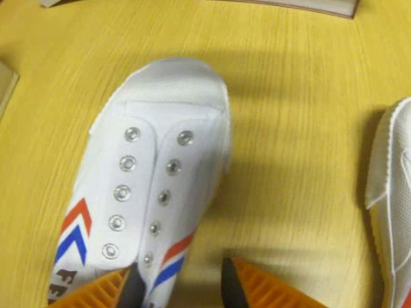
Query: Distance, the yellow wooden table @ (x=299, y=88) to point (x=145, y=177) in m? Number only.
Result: 0.141
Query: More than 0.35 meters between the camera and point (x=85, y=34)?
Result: No.
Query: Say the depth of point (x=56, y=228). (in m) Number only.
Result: 0.189
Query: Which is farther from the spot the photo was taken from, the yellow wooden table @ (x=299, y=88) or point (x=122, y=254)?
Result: yellow wooden table @ (x=299, y=88)
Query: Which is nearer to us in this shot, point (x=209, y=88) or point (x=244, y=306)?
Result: point (x=244, y=306)
